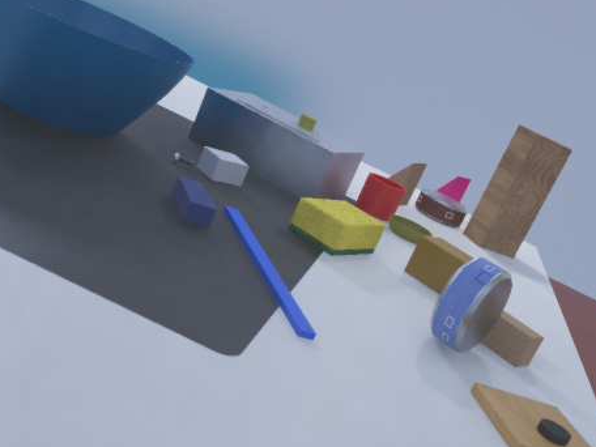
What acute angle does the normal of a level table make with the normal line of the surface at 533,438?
About 1 deg

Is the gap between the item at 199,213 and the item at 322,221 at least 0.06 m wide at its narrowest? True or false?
True

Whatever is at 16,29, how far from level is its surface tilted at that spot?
About 68 deg

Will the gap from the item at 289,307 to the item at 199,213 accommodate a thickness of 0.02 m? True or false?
True

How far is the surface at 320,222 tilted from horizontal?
About 90 deg

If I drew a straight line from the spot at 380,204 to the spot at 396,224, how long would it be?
About 0.06 m

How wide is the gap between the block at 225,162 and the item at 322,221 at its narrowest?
About 0.10 m

